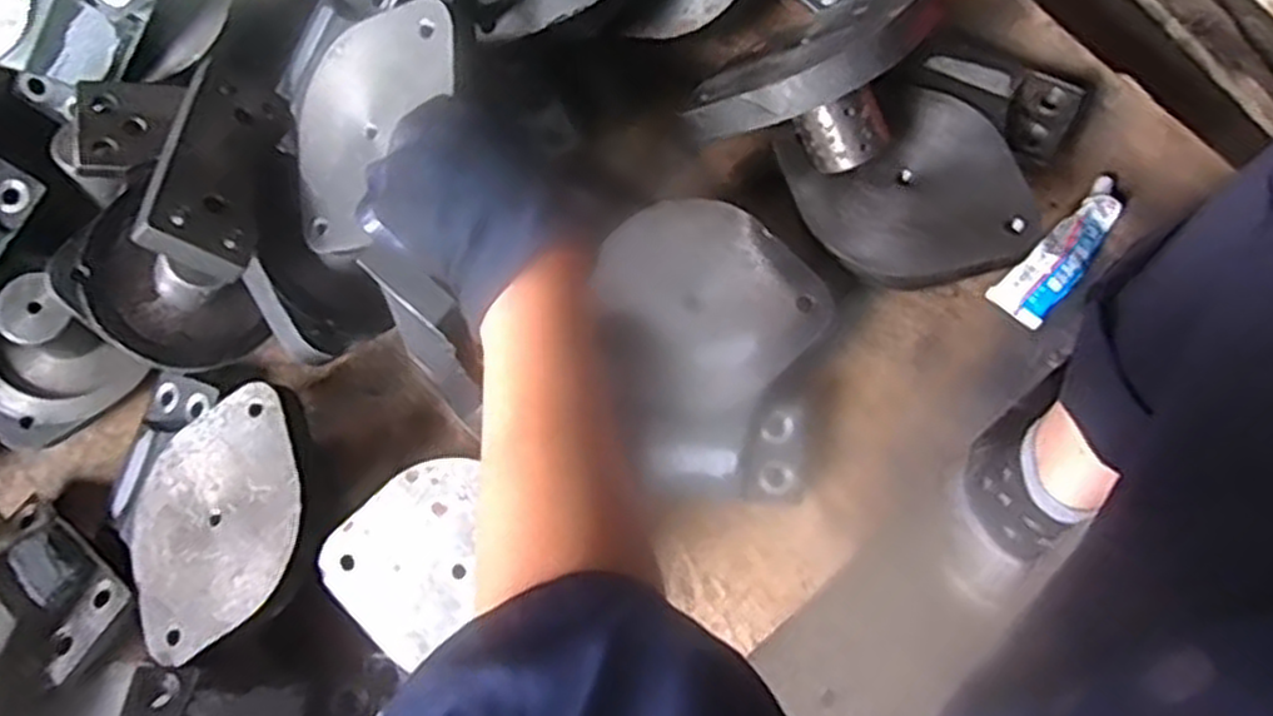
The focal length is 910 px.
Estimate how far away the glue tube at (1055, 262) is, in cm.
60.9
